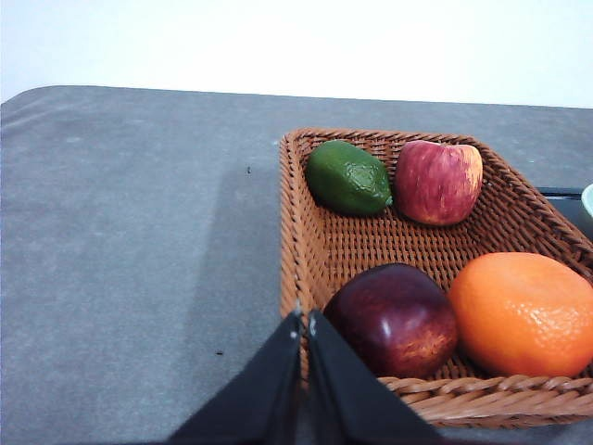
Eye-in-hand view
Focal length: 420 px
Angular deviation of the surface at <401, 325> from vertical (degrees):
56
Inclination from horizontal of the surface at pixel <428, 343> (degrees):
57
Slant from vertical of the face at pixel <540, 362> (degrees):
15
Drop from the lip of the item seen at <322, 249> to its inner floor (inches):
2.2
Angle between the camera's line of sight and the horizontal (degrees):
33
